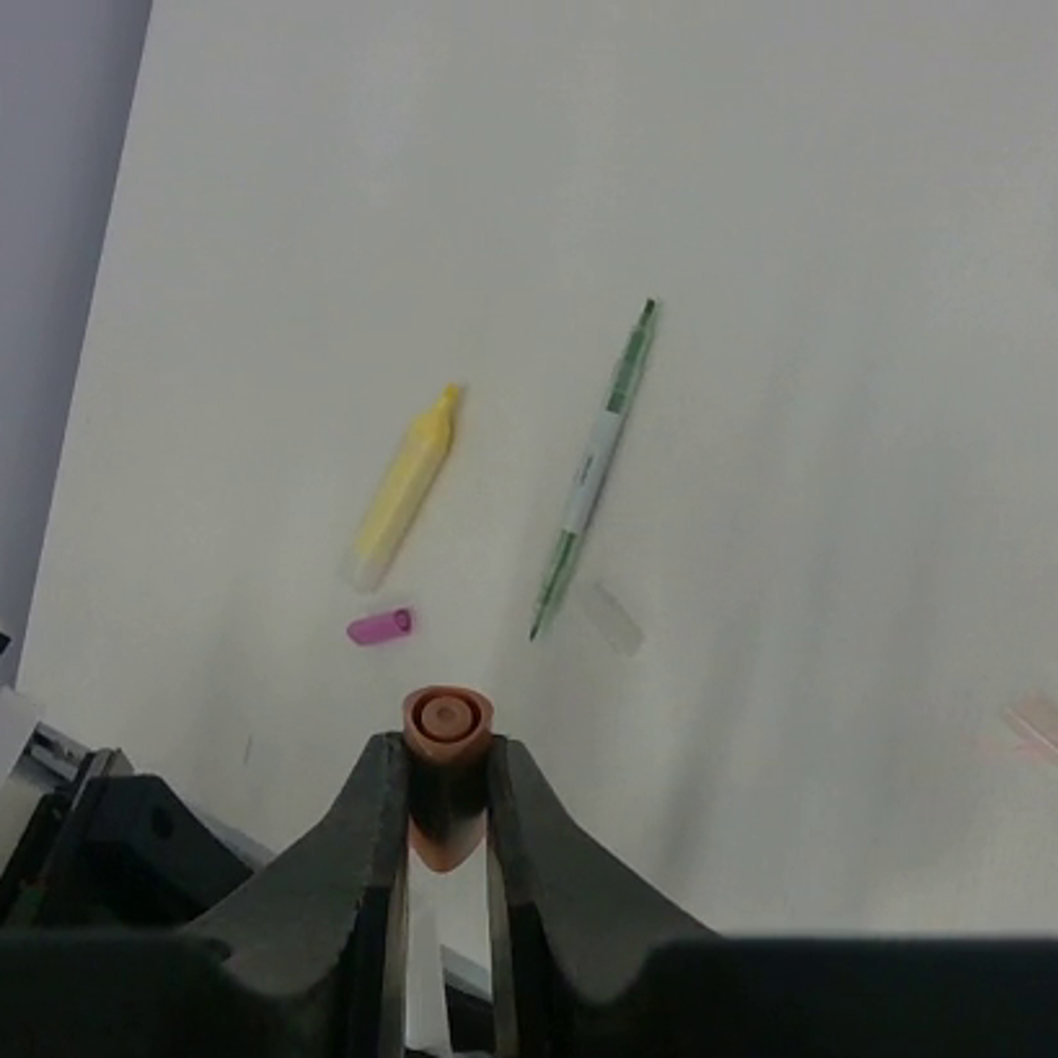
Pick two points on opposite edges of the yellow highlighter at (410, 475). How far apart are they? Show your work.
Real span ≈ 10.0 cm
Edges: (355, 585), (455, 386)
Apparent span = √((455 - 355)² + (585 - 386)²) = 223 px
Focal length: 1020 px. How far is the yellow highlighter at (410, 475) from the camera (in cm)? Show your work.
Depth = focal length × real span / apparent span = 1020 × 10.0 / 223 = 45.7 cm
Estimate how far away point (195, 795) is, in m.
0.553
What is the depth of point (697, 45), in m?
0.385
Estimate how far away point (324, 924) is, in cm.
8.2
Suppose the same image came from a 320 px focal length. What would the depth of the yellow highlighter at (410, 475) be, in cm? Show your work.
Depth = focal length × real span / apparent span = 320 × 10.0 / 223 = 14.3 cm
